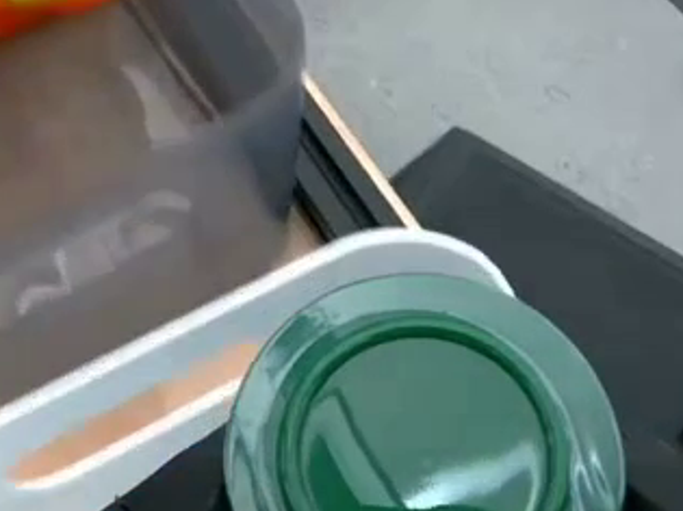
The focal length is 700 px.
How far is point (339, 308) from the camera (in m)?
0.082
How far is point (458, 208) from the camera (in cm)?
65.3
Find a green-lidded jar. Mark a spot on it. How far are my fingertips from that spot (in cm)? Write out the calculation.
Where the fingertips would meet: at (398, 442), depth ≈ 10.9 cm
Green-lidded jar: at (419, 468), depth ≈ 7.4 cm
Forward = object depth - fingertip depth = 7.4 - 10.9 = -3.5 cm
Right of the fingertips ≈ -0.1 cm
Down from the fingertips ≈ -0.3 cm
Straight-line distance = √(forward² + right² + down²) = √((-3.5)² + (-0.1)² + (-0.3)²) = 3.5 cm
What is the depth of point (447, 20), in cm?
142.5
